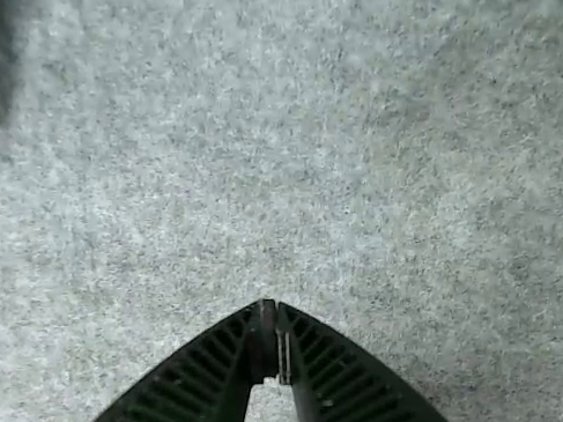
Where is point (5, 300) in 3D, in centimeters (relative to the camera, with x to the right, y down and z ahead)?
(-10.8, 3.5, 20.9)

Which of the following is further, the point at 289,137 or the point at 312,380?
the point at 289,137

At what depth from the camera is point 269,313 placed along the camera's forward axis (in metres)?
0.128

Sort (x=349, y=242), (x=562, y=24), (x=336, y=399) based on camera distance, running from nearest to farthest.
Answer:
(x=336, y=399)
(x=562, y=24)
(x=349, y=242)

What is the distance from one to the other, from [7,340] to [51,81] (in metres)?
0.111

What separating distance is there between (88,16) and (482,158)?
13.4 centimetres

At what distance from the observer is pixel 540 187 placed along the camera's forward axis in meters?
0.181

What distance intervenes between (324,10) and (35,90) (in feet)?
0.316

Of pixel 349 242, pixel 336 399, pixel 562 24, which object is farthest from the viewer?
pixel 349 242

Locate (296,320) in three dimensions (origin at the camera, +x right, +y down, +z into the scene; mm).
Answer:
(4, 26, 122)

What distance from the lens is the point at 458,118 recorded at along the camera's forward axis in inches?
6.77

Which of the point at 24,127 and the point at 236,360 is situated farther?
the point at 24,127

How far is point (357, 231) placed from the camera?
0.624ft

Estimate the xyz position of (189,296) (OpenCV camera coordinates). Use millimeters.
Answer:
(-36, 33, 204)

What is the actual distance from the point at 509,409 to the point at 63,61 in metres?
0.218

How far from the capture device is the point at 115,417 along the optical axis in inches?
3.51

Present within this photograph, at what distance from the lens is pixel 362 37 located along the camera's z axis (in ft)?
0.536

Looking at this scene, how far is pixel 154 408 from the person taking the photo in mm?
93

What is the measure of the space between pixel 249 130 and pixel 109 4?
56 mm

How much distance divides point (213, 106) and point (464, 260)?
0.106 metres

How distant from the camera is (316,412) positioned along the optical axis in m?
0.091

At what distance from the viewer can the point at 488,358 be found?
210 mm
